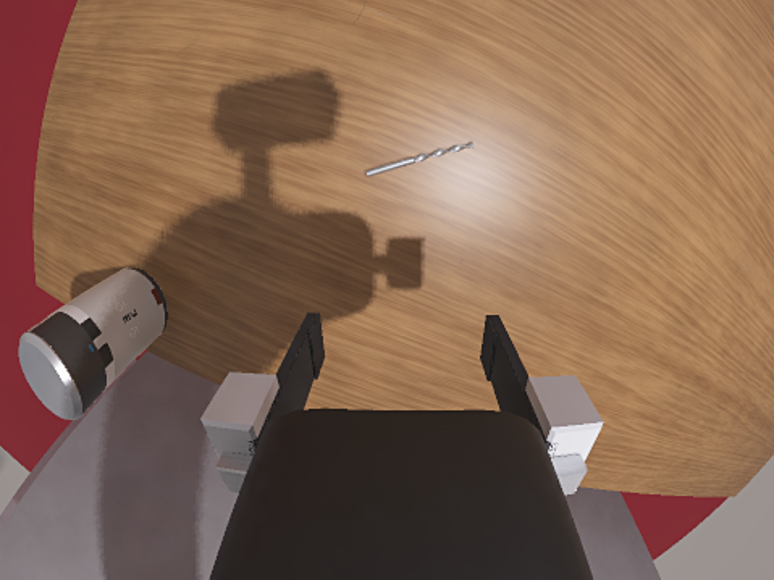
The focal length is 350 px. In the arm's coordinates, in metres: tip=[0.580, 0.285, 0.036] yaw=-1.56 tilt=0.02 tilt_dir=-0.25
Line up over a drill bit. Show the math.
Drill bit: at (416, 159)
Going straight down, the gripper lands at: (402, 255)
Gap right in the picture: about 0.007 m
Gap up in the picture: about 0.063 m
Picture right, in the arm's axes = (cos(yaw), sin(yaw)) = (cos(-1.56), sin(-1.56)) = (0.011, -1.000)
Picture up, in the arm's axes = (-sin(yaw), cos(yaw)) = (1.000, 0.011)
Move = gap right * picture right + gap up * picture up = 0.007 * (0.011, -1.000) + 0.063 * (1.000, 0.011) = (0.063, -0.006) m
New position = tip + move = (0.580, 0.285) + (0.063, -0.006) = (0.643, 0.279) m
Length of the move = sqrt(0.063^2 + (-0.006)^2) = 0.063 m
Lined up to begin with (within 0.02 m)? 0.063 >= 0.02, so no
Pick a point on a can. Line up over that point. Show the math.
Can: at (92, 341)
Going straight down, the gripper lands at: (402, 255)
Gap right in the picture: about -0.194 m
Gap up in the picture: about -0.020 m
Picture right, in the arm's axes = (cos(yaw), sin(yaw)) = (cos(-1.56), sin(-1.56)) = (0.011, -1.000)
Picture up, in the arm's axes = (-sin(yaw), cos(yaw)) = (1.000, 0.011)
Move = gap right * picture right + gap up * picture up = -0.194 * (0.011, -1.000) + (-0.020) * (1.000, 0.011) = (-0.022, 0.194) m
New position = tip + move = (0.580, 0.285) + (-0.022, 0.194) = (0.558, 0.479) m
Length of the move = sqrt((-0.022)^2 + 0.194^2) = 0.195 m
Lined up to begin with (within 0.02 m)? 0.195 >= 0.02, so no
